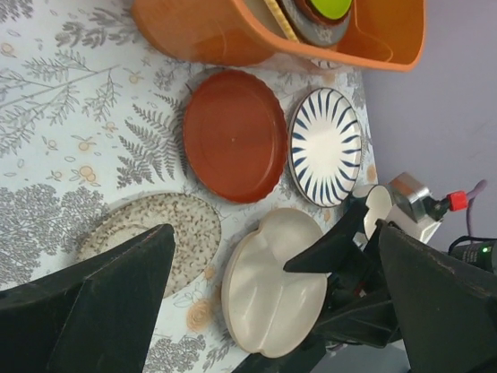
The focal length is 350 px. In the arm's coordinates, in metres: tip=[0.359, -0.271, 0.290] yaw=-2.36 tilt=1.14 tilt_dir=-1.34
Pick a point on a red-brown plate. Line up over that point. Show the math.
Red-brown plate: pixel (235, 143)
Going straight down, the gripper lands at: (64, 211)
Error right in the image ≈ 0.201 m
Error up in the image ≈ 0.085 m
Image right, in the arm's axes = (cos(yaw), sin(yaw)) = (cos(-2.36), sin(-2.36)) = (-0.710, -0.704)
Image up, in the arm's axes = (-sin(yaw), cos(yaw)) = (0.704, -0.710)
Move = error right * image right + error up * image up = 0.201 * (-0.710, -0.704) + 0.085 * (0.704, -0.710) = (-0.083, -0.202) m
Target = tip + move = (0.359, -0.271) + (-0.083, -0.202) = (0.276, -0.473) m
Length of the move = sqrt((-0.083)^2 + (-0.202)^2) = 0.218 m
Lined up already (within 0.02 m)? 0.218 >= 0.02, so no
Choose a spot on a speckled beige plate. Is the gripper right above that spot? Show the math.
Speckled beige plate: pixel (195, 223)
Going straight down, the gripper lands at: (64, 211)
Error right in the image ≈ 0.139 m
Error up in the image ≈ -0.019 m
Image right, in the arm's axes = (cos(yaw), sin(yaw)) = (cos(-2.36), sin(-2.36)) = (-0.710, -0.704)
Image up, in the arm's axes = (-sin(yaw), cos(yaw)) = (0.704, -0.710)
Move = error right * image right + error up * image up = 0.139 * (-0.710, -0.704) + (-0.019) * (0.704, -0.710) = (-0.112, -0.084) m
Target = tip + move = (0.359, -0.271) + (-0.112, -0.084) = (0.247, -0.355) m
Length of the move = sqrt((-0.112)^2 + (-0.084)^2) = 0.140 m
Lined up (within 0.02 m)? 0.140 >= 0.02, so no
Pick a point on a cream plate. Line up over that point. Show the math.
Cream plate: pixel (271, 305)
Going straight down, the gripper lands at: (64, 211)
Error right in the image ≈ 0.253 m
Error up in the image ≈ -0.138 m
Image right, in the arm's axes = (cos(yaw), sin(yaw)) = (cos(-2.36), sin(-2.36)) = (-0.710, -0.704)
Image up, in the arm's axes = (-sin(yaw), cos(yaw)) = (0.704, -0.710)
Move = error right * image right + error up * image up = 0.253 * (-0.710, -0.704) + (-0.138) * (0.704, -0.710) = (-0.277, -0.080) m
Target = tip + move = (0.359, -0.271) + (-0.277, -0.080) = (0.082, -0.351) m
Length of the move = sqrt((-0.277)^2 + (-0.080)^2) = 0.288 m
Lined up already (within 0.02 m)? 0.288 >= 0.02, so no
